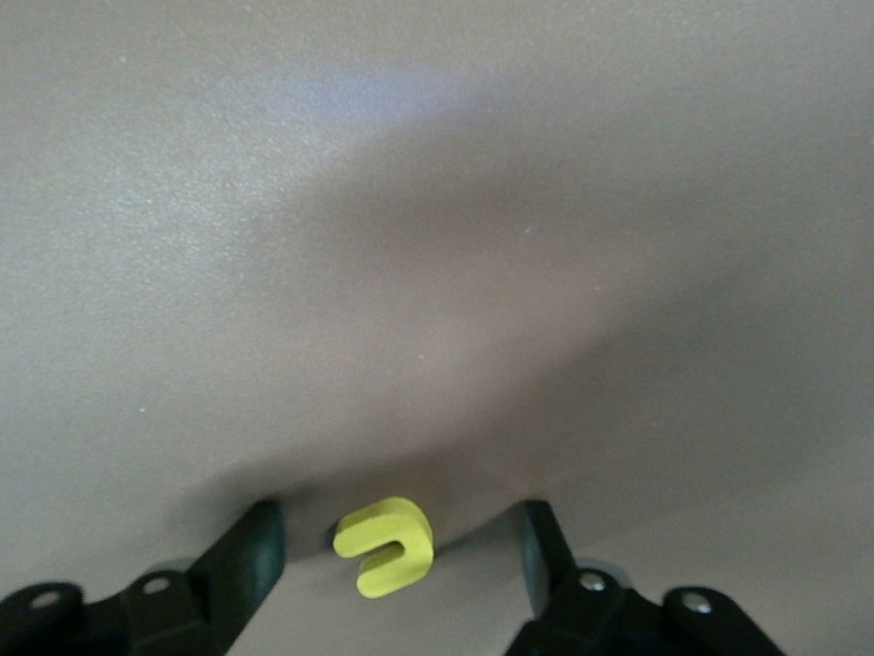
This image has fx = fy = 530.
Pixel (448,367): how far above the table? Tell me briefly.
Pixel (448,367) is 0 mm above the table.
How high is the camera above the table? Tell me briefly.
The lens's height over the table is 133 mm.
